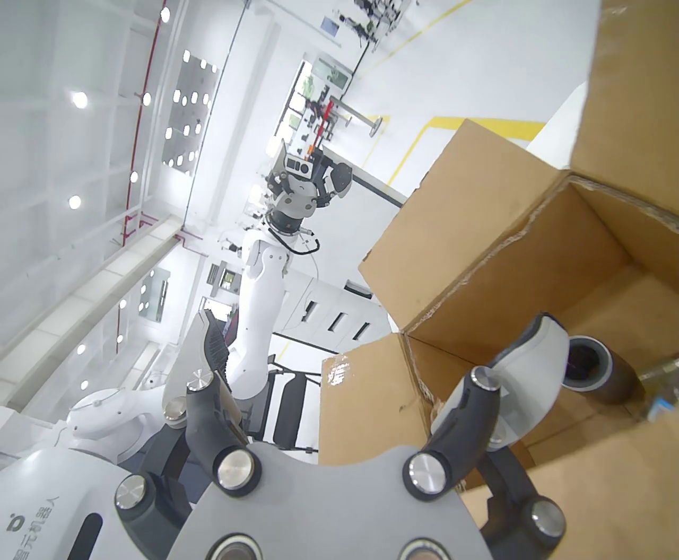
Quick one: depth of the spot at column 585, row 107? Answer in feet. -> 0.5
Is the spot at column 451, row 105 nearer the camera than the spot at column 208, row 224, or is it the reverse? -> spot at column 451, row 105
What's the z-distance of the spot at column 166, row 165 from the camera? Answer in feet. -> 16.3
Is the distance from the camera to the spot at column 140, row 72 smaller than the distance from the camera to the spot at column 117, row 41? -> No.
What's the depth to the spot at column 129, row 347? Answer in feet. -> 16.9
